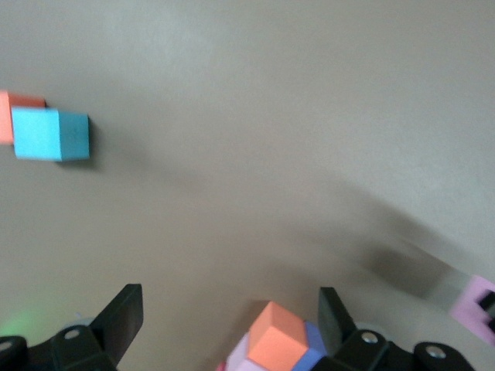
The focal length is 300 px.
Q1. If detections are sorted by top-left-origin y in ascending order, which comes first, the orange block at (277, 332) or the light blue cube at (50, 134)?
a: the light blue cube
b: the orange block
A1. a

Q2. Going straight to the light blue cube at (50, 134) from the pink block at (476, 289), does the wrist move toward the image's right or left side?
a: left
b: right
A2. a

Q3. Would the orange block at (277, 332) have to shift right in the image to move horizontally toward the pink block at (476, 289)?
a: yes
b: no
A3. a

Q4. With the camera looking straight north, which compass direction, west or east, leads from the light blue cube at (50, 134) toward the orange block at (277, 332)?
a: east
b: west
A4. a

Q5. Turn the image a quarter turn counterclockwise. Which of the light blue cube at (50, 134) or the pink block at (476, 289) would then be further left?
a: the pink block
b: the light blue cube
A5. b

